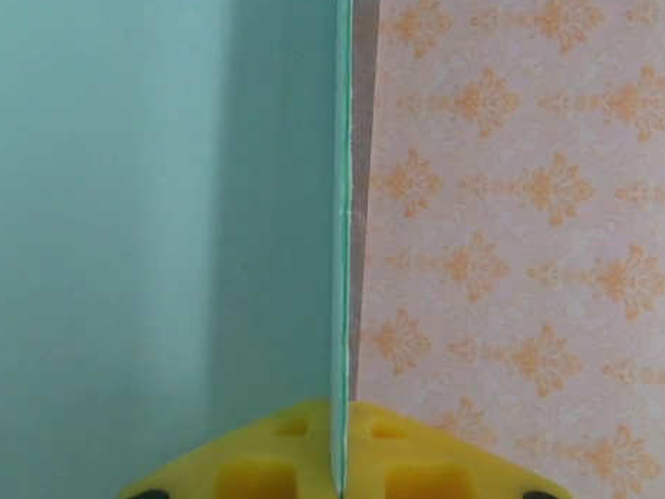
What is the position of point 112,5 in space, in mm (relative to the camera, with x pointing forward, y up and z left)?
(165, 73, 66)

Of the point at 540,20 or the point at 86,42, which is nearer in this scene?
the point at 86,42

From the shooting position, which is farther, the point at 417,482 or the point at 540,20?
the point at 540,20

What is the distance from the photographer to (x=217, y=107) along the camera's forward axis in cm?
15.4

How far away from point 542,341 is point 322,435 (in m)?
0.426

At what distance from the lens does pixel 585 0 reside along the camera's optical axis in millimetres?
445

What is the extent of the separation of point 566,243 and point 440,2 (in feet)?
0.781

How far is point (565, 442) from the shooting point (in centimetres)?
46.2

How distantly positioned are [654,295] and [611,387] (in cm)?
8.1

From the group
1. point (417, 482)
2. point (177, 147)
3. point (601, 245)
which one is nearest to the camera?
point (417, 482)

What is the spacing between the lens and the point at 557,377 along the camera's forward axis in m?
0.463

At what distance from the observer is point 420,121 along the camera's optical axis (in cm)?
49.6

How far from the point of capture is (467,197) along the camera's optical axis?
1.587 feet

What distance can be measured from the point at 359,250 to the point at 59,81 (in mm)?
351

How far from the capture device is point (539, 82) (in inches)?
18.11

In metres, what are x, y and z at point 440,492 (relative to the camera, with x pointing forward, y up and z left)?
(0.074, -0.031, -0.014)

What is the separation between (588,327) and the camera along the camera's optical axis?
1.488ft

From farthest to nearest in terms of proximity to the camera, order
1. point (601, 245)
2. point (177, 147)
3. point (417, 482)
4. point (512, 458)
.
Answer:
1. point (512, 458)
2. point (601, 245)
3. point (177, 147)
4. point (417, 482)

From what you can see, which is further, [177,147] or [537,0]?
[537,0]

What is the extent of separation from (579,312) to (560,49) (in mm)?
218

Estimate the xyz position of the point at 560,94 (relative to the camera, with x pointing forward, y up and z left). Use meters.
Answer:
(0.454, 0.129, -0.190)

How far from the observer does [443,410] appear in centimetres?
49.7
